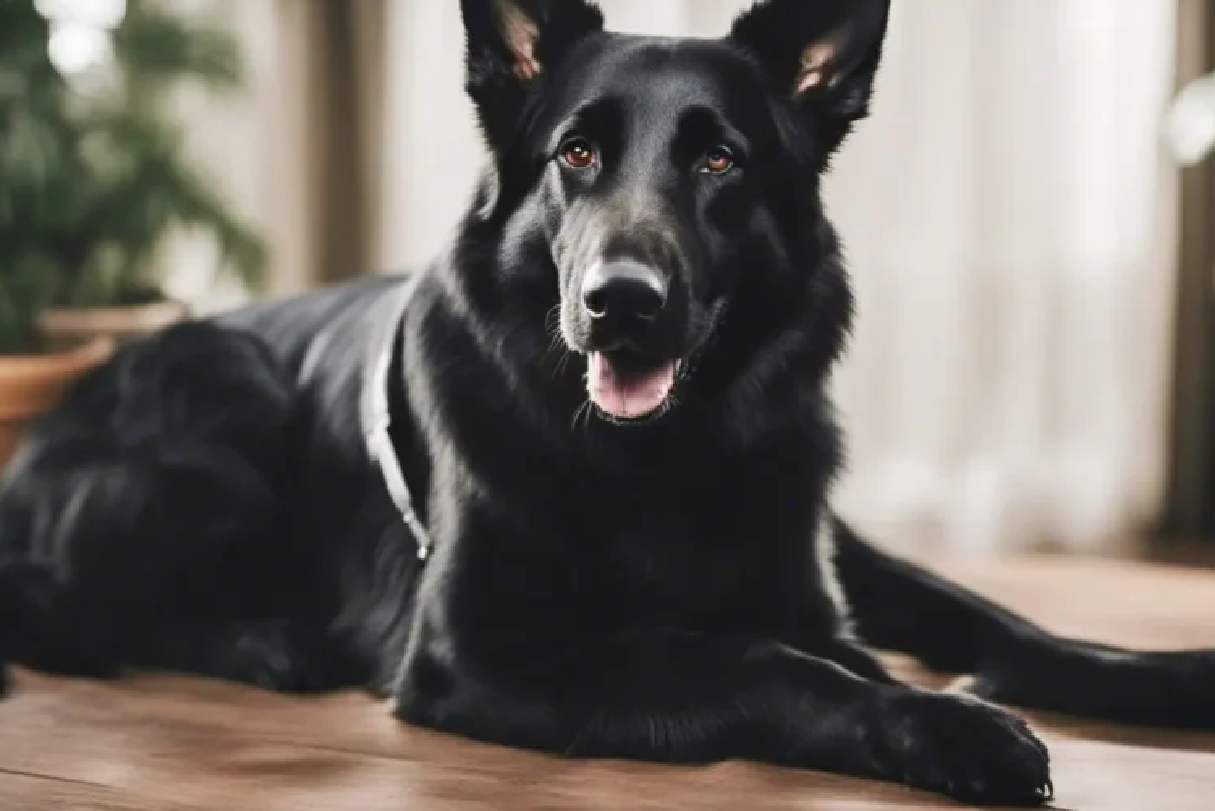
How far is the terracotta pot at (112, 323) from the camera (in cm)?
277.1
